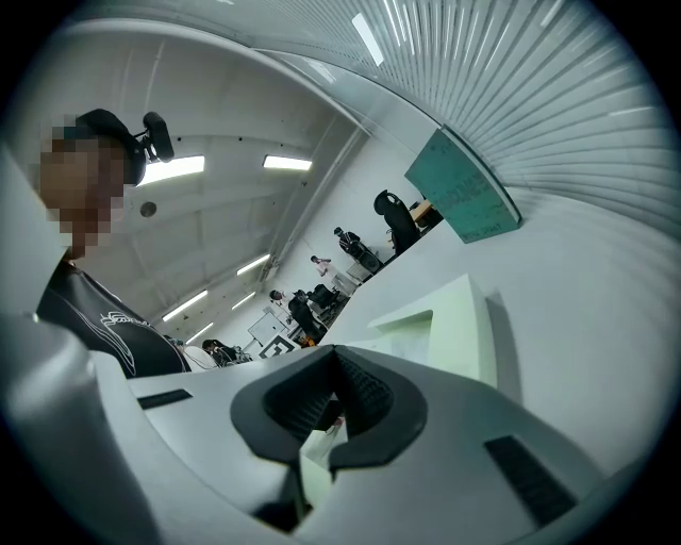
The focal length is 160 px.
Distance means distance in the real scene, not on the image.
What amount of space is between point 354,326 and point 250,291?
280.52 inches

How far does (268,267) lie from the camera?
6192mm

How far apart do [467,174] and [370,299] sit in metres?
0.61

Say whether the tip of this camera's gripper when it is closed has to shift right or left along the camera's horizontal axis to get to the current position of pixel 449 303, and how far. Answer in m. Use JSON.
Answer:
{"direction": "right", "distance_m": 0.159}

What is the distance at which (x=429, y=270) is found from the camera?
1.529 ft

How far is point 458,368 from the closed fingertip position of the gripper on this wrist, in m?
0.12

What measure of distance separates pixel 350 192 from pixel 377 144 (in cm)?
143.7

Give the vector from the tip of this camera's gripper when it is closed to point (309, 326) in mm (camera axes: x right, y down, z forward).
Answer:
(-543, 992, 2662)

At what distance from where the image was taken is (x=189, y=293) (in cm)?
396.3

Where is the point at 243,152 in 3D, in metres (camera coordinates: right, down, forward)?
(-1.874, -2.240, 2.455)

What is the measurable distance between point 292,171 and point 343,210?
1.78 m

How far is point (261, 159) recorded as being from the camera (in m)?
2.90

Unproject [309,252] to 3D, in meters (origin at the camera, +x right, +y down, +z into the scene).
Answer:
(-1.082, -0.539, 5.610)

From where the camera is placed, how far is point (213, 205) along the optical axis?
9.272 feet

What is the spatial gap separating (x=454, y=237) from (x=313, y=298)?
5.20 meters

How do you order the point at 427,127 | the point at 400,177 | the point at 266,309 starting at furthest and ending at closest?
the point at 266,309
the point at 400,177
the point at 427,127

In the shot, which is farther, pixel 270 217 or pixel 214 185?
pixel 270 217

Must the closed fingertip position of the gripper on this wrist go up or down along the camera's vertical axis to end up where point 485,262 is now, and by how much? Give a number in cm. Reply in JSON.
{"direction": "up", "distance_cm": 6.5}

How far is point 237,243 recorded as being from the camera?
4.41 m

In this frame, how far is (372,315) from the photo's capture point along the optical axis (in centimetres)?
56.5

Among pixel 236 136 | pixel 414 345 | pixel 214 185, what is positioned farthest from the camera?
pixel 214 185

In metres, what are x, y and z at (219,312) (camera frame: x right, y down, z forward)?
(-4.970, 1.840, 5.656)

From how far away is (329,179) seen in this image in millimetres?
4039

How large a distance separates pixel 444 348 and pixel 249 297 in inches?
292.33

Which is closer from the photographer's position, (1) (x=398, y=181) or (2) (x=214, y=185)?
(2) (x=214, y=185)

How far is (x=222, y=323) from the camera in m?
5.50
